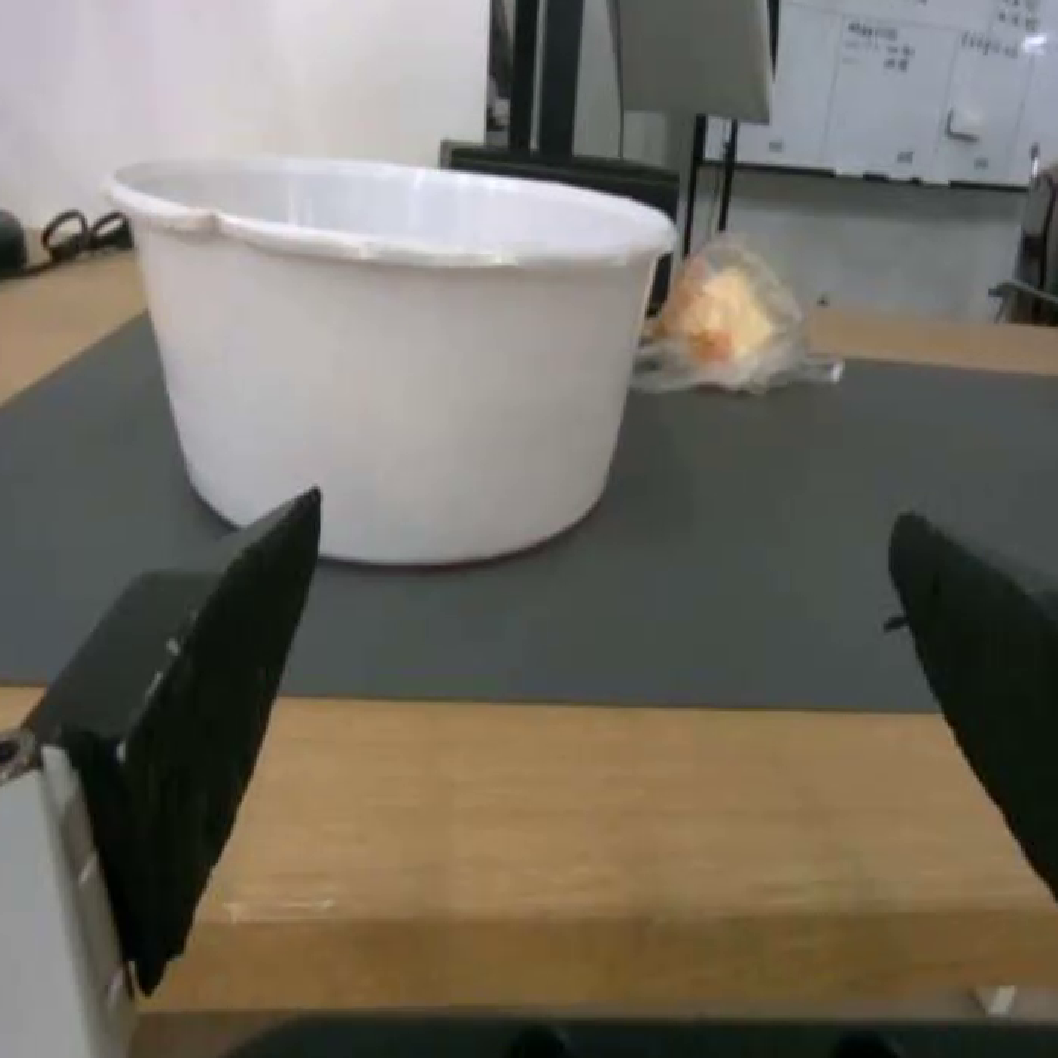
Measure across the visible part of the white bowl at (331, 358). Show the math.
Actual span ~ 17.2 cm
Endpoints: (158, 341), (626, 388)
Span in the image = sqrt((626 - 158)**2 + (388 - 341)**2) = 470 px
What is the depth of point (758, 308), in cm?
49.0
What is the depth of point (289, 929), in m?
0.165
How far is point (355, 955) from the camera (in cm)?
16.9
